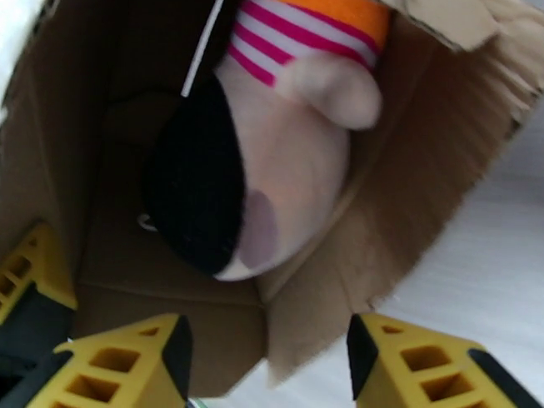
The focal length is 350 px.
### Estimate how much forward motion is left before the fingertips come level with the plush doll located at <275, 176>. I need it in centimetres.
5.7 cm

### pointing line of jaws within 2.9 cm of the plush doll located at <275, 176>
yep

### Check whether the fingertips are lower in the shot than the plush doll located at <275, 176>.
yep

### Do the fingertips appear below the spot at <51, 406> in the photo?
nope

